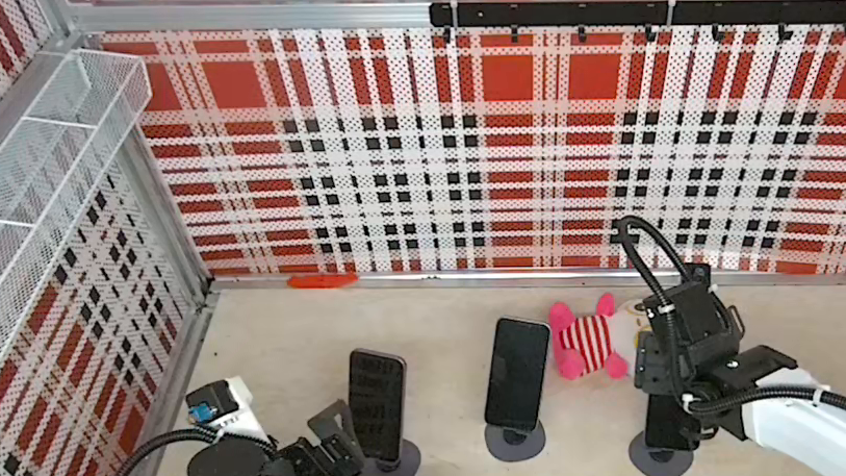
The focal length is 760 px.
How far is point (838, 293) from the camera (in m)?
1.256
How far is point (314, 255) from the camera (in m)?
1.259
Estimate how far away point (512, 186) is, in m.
1.165
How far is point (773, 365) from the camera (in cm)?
67.3
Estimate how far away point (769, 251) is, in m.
1.261
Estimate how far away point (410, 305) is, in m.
1.205
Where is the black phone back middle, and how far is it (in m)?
(513, 394), 0.964 m
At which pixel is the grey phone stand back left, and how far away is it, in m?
(406, 470), 1.013 m
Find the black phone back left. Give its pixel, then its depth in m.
(378, 380), 0.924 m
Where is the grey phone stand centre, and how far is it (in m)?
(662, 465), 1.018 m
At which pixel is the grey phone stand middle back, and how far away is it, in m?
(505, 443), 1.038 m
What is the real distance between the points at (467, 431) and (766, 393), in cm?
50.7
